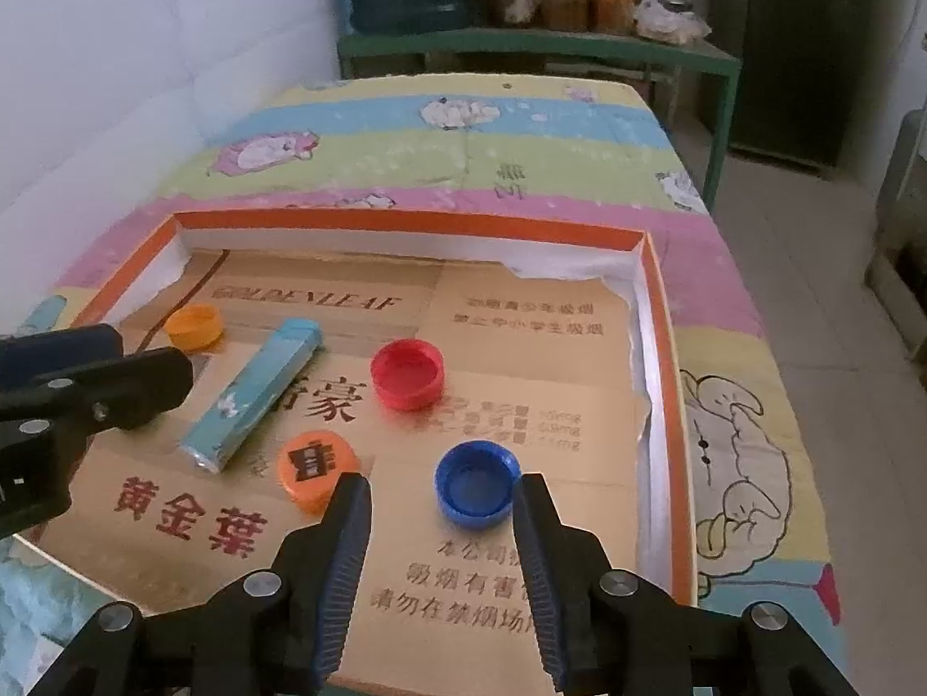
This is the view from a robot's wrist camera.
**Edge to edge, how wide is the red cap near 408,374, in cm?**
3.1cm wide.

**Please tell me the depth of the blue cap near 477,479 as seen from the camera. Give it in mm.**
Roughly 177mm from the viewpoint.

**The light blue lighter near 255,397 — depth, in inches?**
Somewhere near 7.8in.

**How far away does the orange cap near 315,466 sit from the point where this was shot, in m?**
0.177m.

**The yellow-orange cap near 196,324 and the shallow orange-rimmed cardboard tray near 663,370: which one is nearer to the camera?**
That would be the shallow orange-rimmed cardboard tray.

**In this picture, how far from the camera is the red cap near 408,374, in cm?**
The red cap near 408,374 sits about 21.0cm away.

